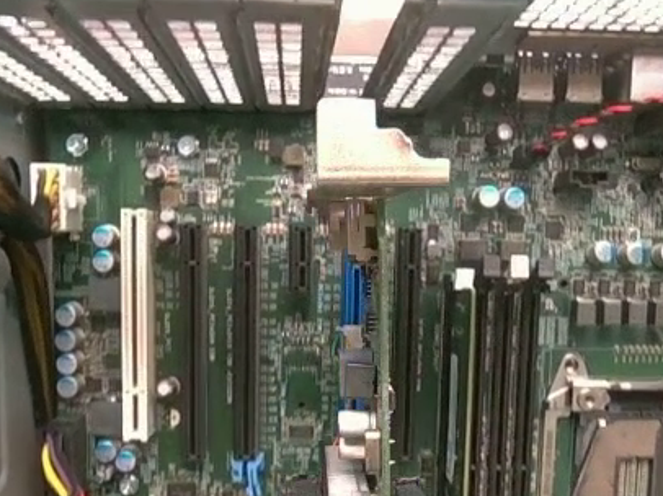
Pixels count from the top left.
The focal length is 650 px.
How far is pixel (x=342, y=97) from where the picture was taken?
Options: 45 centimetres | 32 centimetres | 23 centimetres | 63 centimetres
23 centimetres
What's the range from the camera to pixel (x=329, y=18)?
Options: 15 centimetres | 57 centimetres | 30 centimetres
15 centimetres
What's the z-distance of pixel (x=480, y=157) from the camera?
Options: 78 centimetres | 25 centimetres | 14 centimetres | 45 centimetres
25 centimetres
Camera distance of pixel (x=57, y=39)?
Options: 25 centimetres | 39 centimetres | 17 centimetres
17 centimetres
What is the distance between the camera and pixel (x=286, y=113)?
Options: 68 centimetres | 25 centimetres | 15 centimetres | 41 centimetres
25 centimetres
Tell me the distance between the camera and pixel (x=266, y=61).
Options: 31 centimetres | 19 centimetres
19 centimetres
Find the distance between pixel (x=652, y=77) and the camera.
Options: 37 centimetres | 23 centimetres | 14 centimetres
23 centimetres
What is the true 3D distance from pixel (x=286, y=113) to pixel (x=342, y=97)? No need to be exact.
3 centimetres
